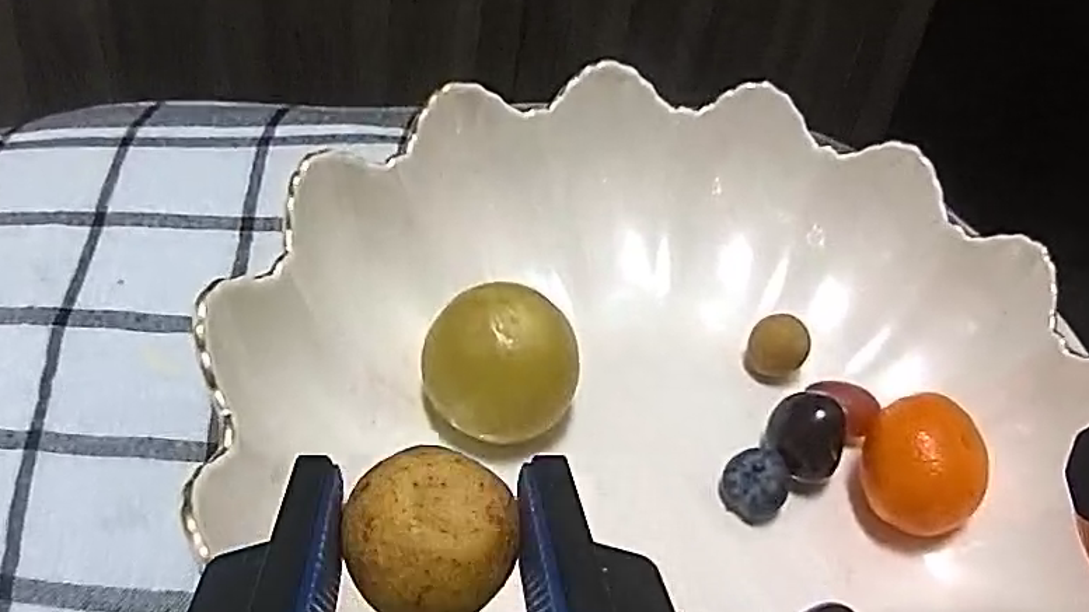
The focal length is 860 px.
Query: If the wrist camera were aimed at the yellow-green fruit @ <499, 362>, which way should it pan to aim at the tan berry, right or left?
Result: Right.
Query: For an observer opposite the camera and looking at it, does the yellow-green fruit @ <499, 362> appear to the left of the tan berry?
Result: No.
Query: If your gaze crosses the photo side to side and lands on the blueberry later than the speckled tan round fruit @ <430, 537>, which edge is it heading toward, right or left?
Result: Right.
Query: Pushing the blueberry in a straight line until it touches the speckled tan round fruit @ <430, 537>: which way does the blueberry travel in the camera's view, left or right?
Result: Left.
